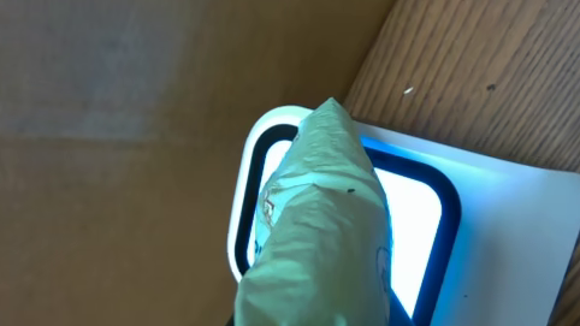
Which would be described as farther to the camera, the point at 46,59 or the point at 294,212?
the point at 46,59

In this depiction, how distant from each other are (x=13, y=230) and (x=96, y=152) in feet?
0.177

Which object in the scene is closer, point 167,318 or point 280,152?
point 280,152

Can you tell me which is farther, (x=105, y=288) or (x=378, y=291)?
(x=105, y=288)

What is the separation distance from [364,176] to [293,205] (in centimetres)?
2.0

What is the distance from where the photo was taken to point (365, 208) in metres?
0.089

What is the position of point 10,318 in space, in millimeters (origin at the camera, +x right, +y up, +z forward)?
(-152, -84, 228)

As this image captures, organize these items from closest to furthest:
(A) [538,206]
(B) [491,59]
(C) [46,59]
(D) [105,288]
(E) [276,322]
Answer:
(E) [276,322] < (A) [538,206] < (C) [46,59] < (B) [491,59] < (D) [105,288]

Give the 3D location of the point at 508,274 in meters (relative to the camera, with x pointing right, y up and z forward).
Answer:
(0.074, -0.038, 0.129)

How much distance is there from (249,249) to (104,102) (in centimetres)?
9.0

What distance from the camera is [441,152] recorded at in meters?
0.130

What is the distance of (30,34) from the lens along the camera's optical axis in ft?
0.473

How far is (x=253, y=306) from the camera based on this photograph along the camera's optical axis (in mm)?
67

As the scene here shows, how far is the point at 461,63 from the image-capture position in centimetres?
18.9

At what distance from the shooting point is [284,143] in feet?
0.534

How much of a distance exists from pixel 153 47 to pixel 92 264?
13.6cm

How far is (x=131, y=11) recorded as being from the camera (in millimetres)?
156

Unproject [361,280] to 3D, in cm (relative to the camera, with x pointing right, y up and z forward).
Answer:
(1.4, -2.2, 7.4)

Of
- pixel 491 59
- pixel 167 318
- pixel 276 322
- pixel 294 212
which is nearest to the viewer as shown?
pixel 276 322

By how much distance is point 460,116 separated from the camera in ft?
0.624

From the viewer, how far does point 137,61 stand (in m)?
0.171

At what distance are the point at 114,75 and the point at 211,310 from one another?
0.237m
